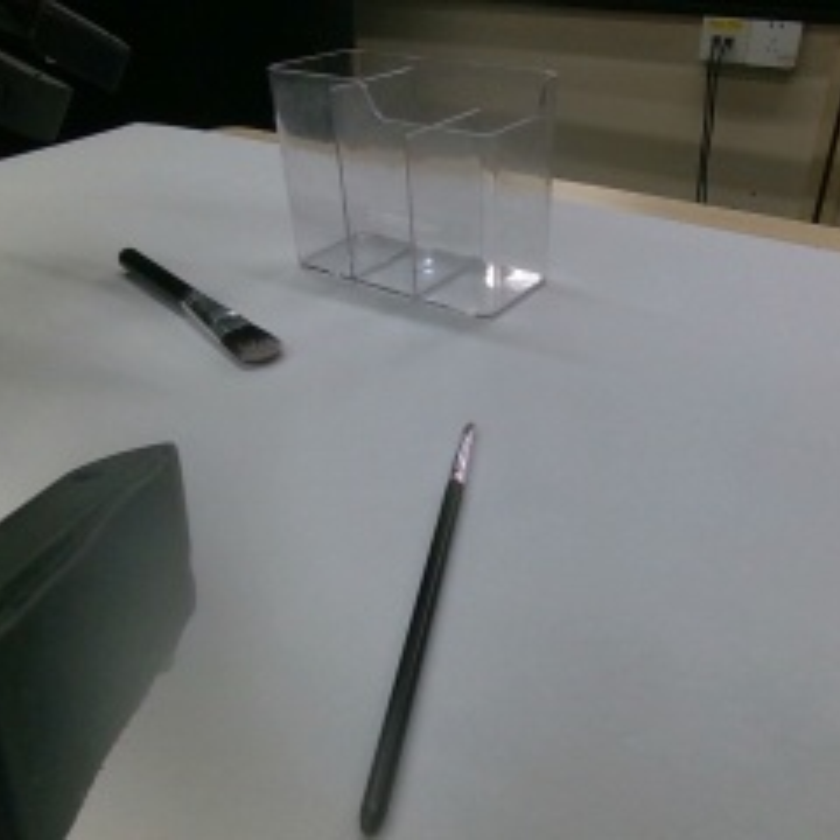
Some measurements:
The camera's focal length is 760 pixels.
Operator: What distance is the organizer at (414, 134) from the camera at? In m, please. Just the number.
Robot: 0.323
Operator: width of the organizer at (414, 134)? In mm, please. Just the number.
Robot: 130
